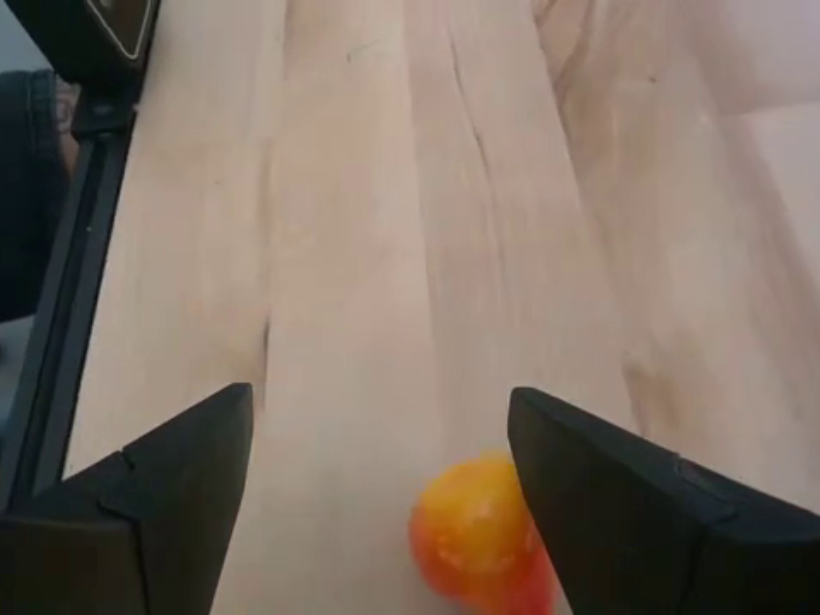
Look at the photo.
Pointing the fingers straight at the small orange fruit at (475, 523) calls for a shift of 2 cm right and 2 cm down.
